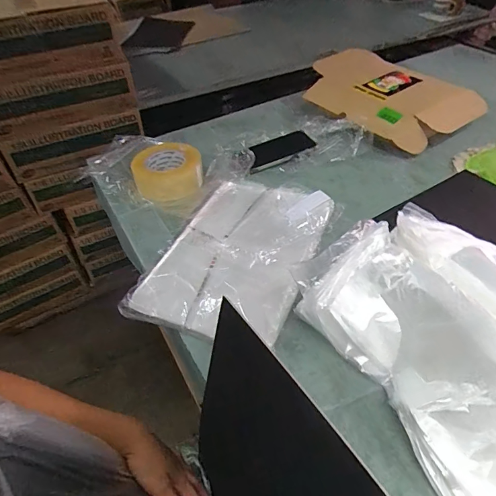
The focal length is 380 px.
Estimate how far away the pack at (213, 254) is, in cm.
61.0
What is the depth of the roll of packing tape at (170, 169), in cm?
76.3
